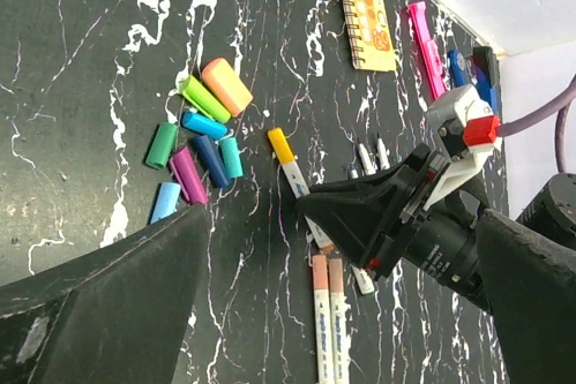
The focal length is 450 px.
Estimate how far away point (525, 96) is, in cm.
90.4
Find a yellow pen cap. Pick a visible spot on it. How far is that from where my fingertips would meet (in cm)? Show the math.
Where the fingertips would meet: pixel (339, 217), depth ~ 14.9 cm
Yellow pen cap: pixel (277, 138), depth ~ 38.1 cm
Ahead = object depth - fingertip depth = 38.1 - 14.9 = 23.2 cm
Right of the fingertips ~ -5.5 cm
Down from the fingertips ~ -3.7 cm
Total distance = sqrt(ahead**2 + right**2 + down**2) = sqrt(23.2**2 + (-5.5)**2 + (-3.7)**2) = 24.1 cm
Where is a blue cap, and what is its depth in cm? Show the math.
Pixel: (193, 121)
Edges: (183, 116), (225, 135)
Span in pixels = sqrt((225 - 183)**2 + (135 - 116)**2) = 46 px
True span ~ 3.2 cm
Distance from the camera = focal length * true span / span in pixels = 450 * 3.2 / 46 = 31.3 cm
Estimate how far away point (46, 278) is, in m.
0.086
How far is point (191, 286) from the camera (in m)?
0.135
